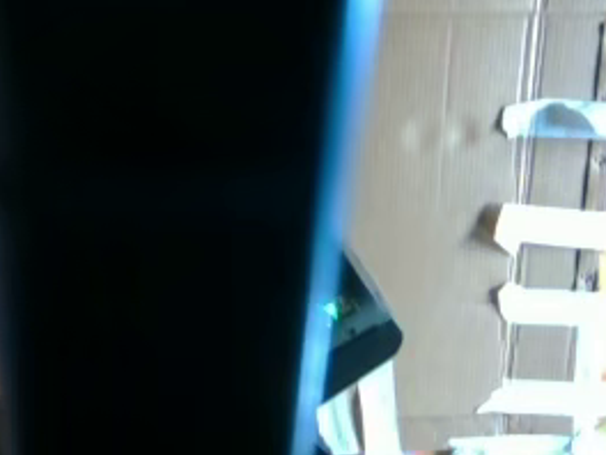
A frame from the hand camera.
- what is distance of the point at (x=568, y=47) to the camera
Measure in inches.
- 40.8 in
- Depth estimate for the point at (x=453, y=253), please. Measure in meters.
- 1.081 m
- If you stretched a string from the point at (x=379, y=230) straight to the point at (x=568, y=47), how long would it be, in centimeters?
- 33.9 cm
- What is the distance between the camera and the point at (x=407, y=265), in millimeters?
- 1070 mm
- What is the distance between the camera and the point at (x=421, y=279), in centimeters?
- 108.1 cm
